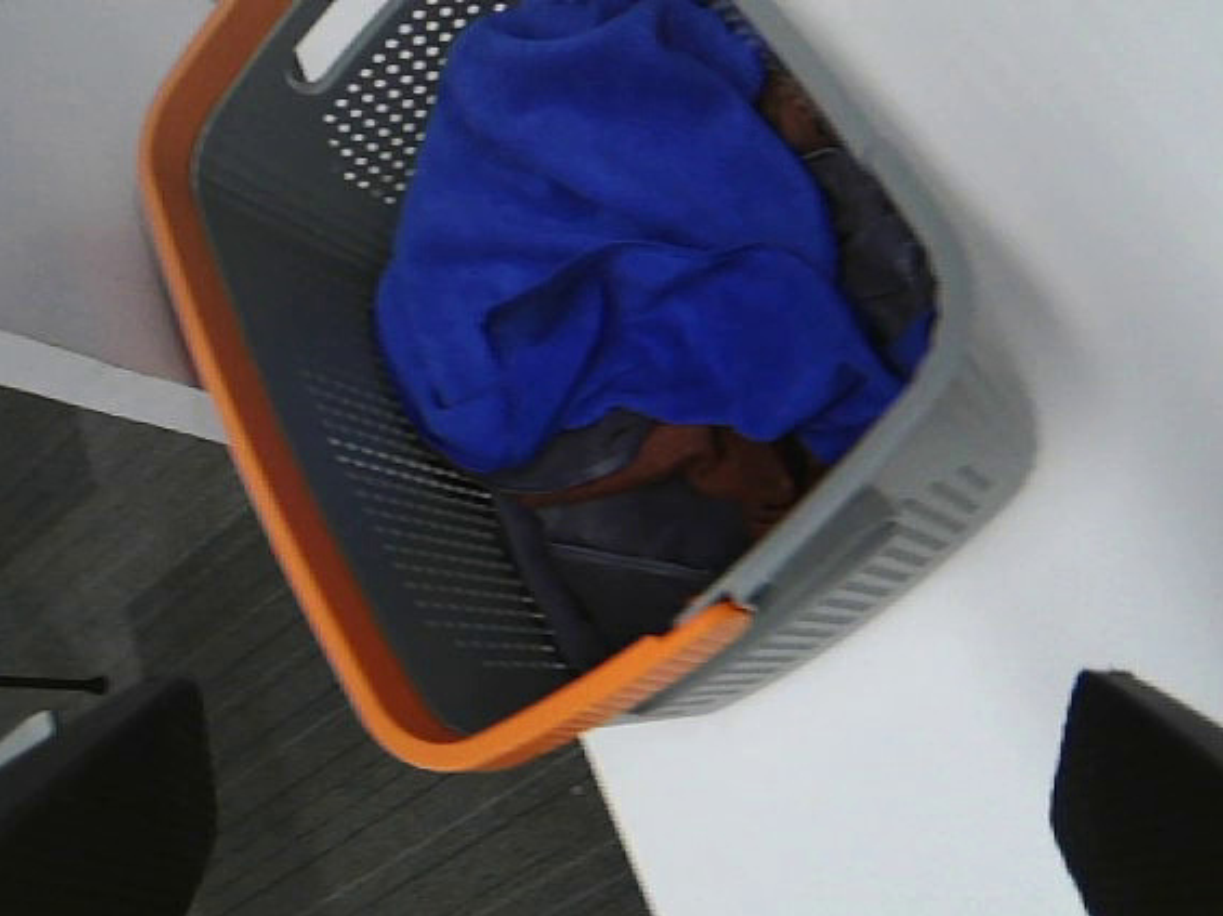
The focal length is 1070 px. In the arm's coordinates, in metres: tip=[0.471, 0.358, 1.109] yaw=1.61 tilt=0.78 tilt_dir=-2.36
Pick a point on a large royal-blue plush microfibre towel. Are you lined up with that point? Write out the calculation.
Large royal-blue plush microfibre towel: at (620, 241)
Spot straight below the gripper: (1134, 703)
Gap right in the picture ≈ -0.186 m
Gap up in the picture ≈ 0.201 m
Picture right, in the arm's axes = (cos(yaw), sin(yaw)) = (cos(1.61), sin(1.61)) = (-0.039, 0.999)
Picture up, in the arm's axes = (-sin(yaw), cos(yaw)) = (-0.999, -0.039)
Move = gap right * picture right + gap up * picture up = -0.186 * (-0.039, 0.999) + 0.201 * (-0.999, -0.039) = (-0.194, -0.194) m
New position = tip + move = (0.471, 0.358) + (-0.194, -0.194) = (0.277, 0.164) m
Length of the move = sqrt((-0.194)^2 + (-0.194)^2) = 0.274 m
Lined up (within 0.02 m)? 0.274 >= 0.02, so no
